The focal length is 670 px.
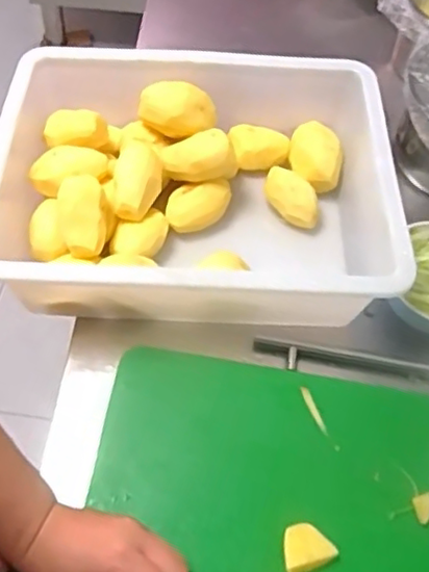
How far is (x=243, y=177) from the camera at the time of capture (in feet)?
2.331

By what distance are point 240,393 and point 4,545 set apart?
0.212 metres

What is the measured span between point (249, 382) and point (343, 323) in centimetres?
10.4

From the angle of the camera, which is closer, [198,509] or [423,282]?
[198,509]

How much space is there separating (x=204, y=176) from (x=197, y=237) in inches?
2.52

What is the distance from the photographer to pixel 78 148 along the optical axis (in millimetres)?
629

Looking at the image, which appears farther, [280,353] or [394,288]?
[280,353]

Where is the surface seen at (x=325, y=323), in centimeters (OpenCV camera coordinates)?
(10.0, 3.1, 61.7)

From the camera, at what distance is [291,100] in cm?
68.4

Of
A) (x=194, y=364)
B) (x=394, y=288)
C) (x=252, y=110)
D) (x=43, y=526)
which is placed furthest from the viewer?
(x=252, y=110)

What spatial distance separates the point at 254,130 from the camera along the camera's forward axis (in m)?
0.709

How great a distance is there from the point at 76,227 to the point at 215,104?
8.36 inches

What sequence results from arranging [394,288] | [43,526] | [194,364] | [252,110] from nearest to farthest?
1. [43,526]
2. [394,288]
3. [194,364]
4. [252,110]

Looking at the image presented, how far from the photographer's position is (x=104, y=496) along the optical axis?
1.748 ft

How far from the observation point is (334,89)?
66.9cm

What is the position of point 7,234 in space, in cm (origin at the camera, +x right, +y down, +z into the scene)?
(-20.0, -5.1, 63.9)

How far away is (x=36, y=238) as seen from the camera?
611 millimetres

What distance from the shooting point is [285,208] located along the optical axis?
665mm

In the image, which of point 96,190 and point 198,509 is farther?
point 96,190

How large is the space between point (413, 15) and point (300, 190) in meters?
0.267

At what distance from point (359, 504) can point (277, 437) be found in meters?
0.078

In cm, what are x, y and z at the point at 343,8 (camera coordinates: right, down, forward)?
(19.8, -42.7, 98.2)

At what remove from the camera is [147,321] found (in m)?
0.623
